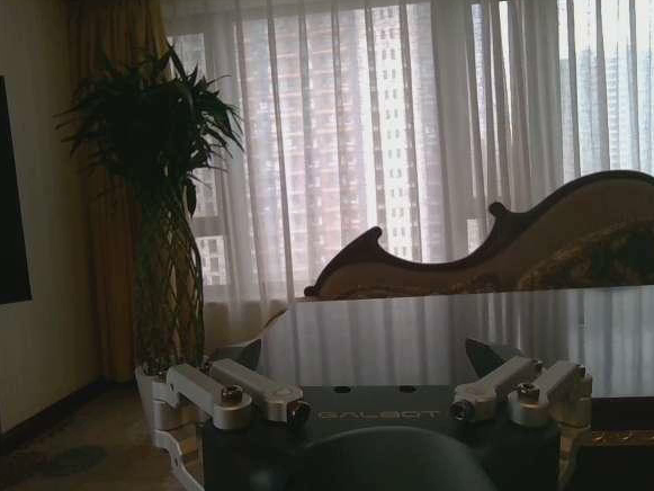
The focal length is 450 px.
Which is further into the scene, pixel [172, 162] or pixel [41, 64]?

pixel [41, 64]

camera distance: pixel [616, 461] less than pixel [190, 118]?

yep

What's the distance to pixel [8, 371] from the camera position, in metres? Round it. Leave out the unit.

2.1

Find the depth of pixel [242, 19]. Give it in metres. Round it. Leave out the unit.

2.6

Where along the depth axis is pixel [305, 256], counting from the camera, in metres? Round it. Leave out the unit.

2.7

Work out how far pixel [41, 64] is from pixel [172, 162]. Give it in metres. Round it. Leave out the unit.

1.1

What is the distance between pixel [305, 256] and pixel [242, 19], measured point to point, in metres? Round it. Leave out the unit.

1.4

